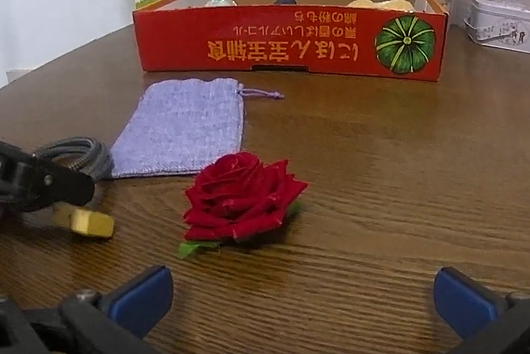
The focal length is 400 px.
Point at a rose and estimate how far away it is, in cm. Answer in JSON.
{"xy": [244, 199], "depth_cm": 17.7}
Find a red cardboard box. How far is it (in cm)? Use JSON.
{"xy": [293, 44], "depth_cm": 37.9}
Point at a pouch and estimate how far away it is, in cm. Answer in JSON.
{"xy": [182, 128], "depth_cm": 28.9}
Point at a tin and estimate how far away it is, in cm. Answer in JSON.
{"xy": [504, 28], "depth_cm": 49.6}
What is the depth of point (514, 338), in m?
0.068
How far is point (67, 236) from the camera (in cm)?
19.6
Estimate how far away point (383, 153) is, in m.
0.266
